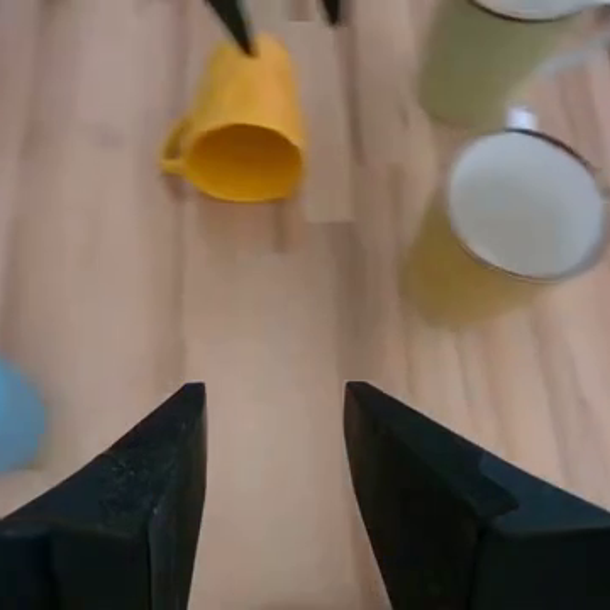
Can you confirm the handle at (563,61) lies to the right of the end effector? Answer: yes
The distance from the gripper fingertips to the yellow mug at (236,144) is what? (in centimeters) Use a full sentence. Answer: Distance from the claw tips to the yellow mug at (236,144) is estimated at 34.8 centimetres.
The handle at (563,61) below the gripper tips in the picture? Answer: No.
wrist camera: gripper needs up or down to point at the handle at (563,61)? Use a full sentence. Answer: To aim directly at the handle at (563,61), the end effector must shift, in its own camera frame, up.
